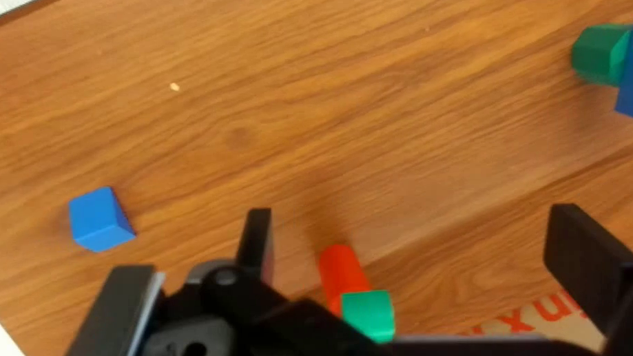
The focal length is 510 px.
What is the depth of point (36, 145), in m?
0.315
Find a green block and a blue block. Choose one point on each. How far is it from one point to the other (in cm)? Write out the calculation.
Green block: at (603, 41), depth ≈ 32.1 cm
Blue block: at (98, 220), depth ≈ 31.6 cm
Difference across the image ≈ 33.9 cm
Depth difference = 32.1 − 31.6 = 0.5 cm
Distance = √(difference across the image² + depth difference²) = √(33.9² + 0.5²) = 33.9 cm
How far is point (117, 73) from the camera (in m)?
0.308
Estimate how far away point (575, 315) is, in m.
0.398
